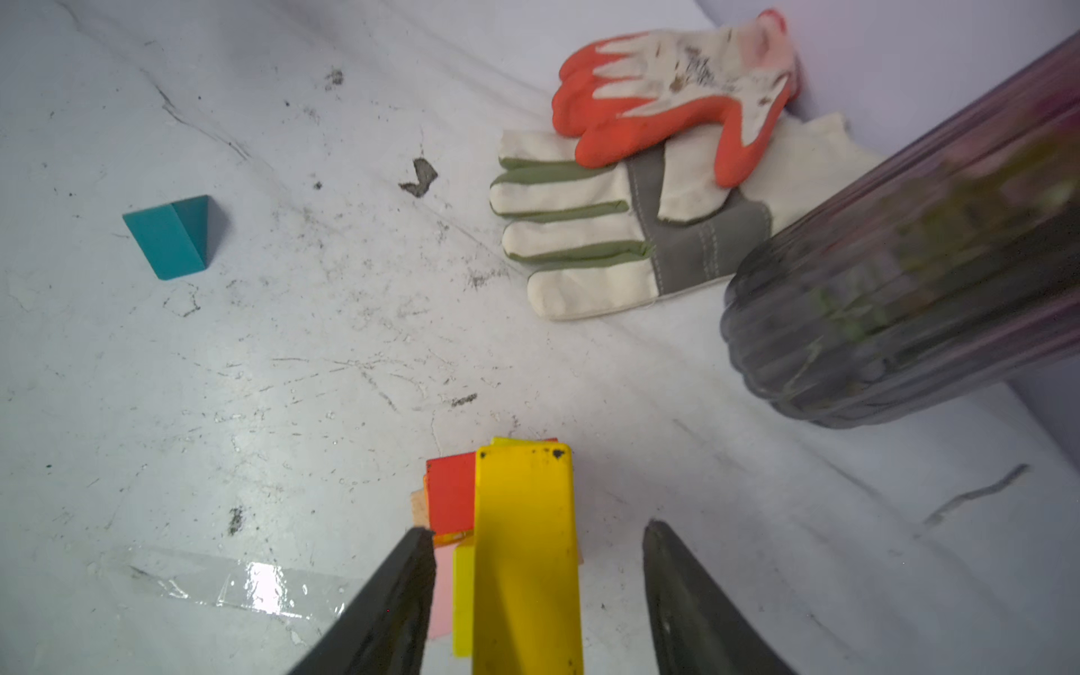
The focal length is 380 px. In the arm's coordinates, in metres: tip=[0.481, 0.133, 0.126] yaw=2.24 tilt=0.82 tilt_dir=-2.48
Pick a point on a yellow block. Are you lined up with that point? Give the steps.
Yellow block: at (526, 584)
Where the gripper would land if lowered straight down: (528, 536)
Gap right in the picture ≈ -0.001 m
Gap up in the picture ≈ -0.011 m
Picture right, in the arm's axes = (cos(yaw), sin(yaw)) = (cos(2.24), sin(2.24)) = (-0.620, 0.784)
Picture up, in the arm's axes = (-sin(yaw), cos(yaw)) = (-0.784, -0.620)
Move = gap right * picture right + gap up * picture up = -0.001 * (-0.620, 0.784) + (-0.011) * (-0.784, -0.620) = (0.009, 0.006) m
New position = tip + move = (0.481, 0.133) + (0.009, 0.006) = (0.490, 0.139) m
Length of the move = sqrt(0.009^2 + 0.006^2) = 0.011 m
Lined up (within 0.02 m)? 0.011 < 0.02, so yes
